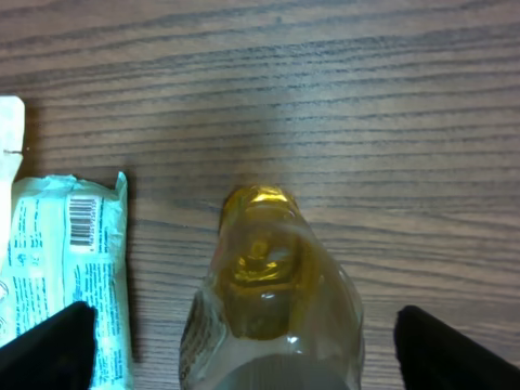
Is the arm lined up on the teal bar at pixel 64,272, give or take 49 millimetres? No
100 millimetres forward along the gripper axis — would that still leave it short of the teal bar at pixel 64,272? No
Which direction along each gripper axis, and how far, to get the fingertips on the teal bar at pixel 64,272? 99 millimetres left, then 41 millimetres down, then 75 millimetres forward
